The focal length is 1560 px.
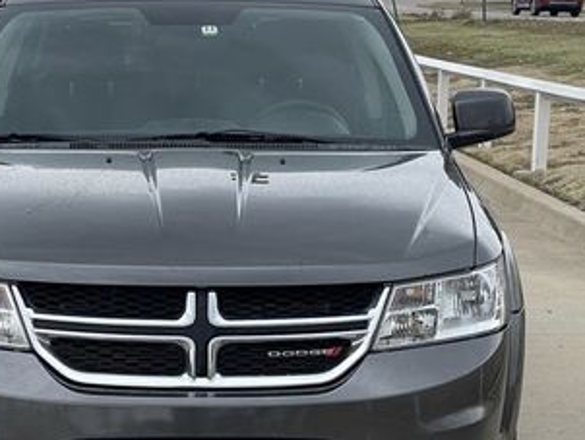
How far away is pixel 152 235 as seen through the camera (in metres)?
4.08

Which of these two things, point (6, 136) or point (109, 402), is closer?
point (109, 402)

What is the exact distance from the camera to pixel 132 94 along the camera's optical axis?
5392mm

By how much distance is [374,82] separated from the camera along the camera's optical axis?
5.59m

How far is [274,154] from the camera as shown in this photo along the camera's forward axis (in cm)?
501

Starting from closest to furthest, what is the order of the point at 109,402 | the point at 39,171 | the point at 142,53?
the point at 109,402 → the point at 39,171 → the point at 142,53

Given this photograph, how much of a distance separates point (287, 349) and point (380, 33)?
2106 millimetres

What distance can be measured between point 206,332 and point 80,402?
0.36 meters

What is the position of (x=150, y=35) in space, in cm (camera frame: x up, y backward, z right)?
(66, -564, -51)

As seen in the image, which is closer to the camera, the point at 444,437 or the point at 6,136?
the point at 444,437

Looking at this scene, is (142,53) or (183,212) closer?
(183,212)

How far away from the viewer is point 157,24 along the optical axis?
18.6 feet

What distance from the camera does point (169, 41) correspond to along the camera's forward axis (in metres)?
5.61

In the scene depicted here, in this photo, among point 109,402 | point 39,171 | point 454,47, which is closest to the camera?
point 109,402

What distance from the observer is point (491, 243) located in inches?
175

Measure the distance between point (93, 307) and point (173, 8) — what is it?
2.06 m

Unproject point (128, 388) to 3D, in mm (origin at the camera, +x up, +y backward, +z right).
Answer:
(-423, -3888, -410)

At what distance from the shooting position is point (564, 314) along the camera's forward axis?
8416mm

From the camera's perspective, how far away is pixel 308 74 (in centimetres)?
554

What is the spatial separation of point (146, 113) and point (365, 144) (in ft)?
2.47

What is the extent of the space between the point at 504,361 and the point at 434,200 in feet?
1.81

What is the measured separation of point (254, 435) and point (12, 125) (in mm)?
1827

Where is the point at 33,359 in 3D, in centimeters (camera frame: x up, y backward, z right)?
(-35, -393, -66)
